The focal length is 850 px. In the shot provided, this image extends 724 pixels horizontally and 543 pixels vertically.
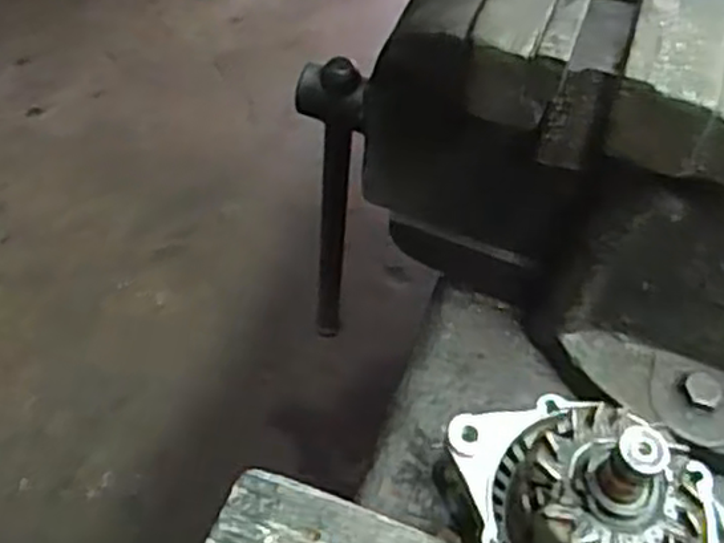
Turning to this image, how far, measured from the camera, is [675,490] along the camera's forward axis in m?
0.458

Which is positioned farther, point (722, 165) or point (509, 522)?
point (509, 522)

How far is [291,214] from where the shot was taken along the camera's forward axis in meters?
1.748

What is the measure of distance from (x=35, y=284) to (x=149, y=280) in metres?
0.213

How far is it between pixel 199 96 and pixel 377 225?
0.633 meters

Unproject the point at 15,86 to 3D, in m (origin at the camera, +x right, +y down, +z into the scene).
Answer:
(-0.831, -0.445, 2.009)

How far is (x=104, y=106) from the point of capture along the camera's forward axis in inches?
79.07

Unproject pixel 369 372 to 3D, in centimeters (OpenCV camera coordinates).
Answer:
(1.4, 17.1, 152.6)

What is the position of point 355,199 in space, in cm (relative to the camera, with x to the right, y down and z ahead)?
(-1.2, -13.8, 160.5)

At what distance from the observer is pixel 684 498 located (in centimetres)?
45.6

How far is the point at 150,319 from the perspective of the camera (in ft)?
5.367

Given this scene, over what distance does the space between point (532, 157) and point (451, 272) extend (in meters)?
0.126

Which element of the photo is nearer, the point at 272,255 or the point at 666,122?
the point at 666,122

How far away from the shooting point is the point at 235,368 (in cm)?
159.1

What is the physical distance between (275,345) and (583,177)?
114.4 cm

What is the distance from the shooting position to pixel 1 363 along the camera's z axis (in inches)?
61.78

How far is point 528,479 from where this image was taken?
469 millimetres

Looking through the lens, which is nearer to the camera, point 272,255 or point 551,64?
point 551,64

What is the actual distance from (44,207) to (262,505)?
153.1cm

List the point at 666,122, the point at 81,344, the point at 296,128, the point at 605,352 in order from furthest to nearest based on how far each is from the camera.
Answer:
1. the point at 296,128
2. the point at 81,344
3. the point at 605,352
4. the point at 666,122

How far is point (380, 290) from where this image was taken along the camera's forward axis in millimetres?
1635

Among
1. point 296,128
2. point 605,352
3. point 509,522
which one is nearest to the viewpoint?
point 509,522
